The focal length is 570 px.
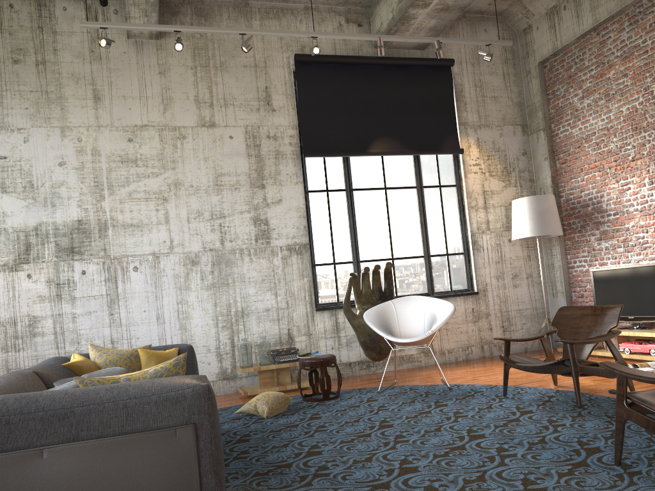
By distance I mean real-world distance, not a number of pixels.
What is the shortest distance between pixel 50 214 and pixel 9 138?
102 centimetres

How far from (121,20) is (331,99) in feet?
9.55

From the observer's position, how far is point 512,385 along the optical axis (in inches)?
236

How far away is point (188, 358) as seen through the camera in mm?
4813

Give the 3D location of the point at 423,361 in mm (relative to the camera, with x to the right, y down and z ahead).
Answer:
(1367, 1398, 8103)

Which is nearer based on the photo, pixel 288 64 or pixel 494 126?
pixel 288 64

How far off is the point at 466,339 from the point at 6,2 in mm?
7494

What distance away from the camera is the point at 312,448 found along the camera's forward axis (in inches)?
167

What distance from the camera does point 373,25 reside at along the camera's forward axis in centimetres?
825

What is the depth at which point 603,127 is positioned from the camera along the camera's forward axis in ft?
25.1

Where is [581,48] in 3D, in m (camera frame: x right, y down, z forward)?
(3.54, -3.00, 7.91)

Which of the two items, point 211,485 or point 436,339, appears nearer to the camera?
point 211,485

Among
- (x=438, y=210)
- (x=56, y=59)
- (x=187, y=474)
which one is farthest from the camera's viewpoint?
(x=438, y=210)

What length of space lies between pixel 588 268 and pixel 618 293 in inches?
38.3

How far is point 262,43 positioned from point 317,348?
425 centimetres

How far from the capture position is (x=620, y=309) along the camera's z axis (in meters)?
5.13

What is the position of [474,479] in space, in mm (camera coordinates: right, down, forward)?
(840, 1232, 3231)

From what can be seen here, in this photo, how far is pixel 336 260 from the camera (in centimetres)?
797

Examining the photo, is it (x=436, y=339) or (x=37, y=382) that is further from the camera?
(x=436, y=339)

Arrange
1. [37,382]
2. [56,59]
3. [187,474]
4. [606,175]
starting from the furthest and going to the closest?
[606,175], [56,59], [37,382], [187,474]

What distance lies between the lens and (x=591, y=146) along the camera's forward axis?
7.87 meters

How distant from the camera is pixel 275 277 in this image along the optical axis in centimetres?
759

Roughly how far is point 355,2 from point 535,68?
294 centimetres
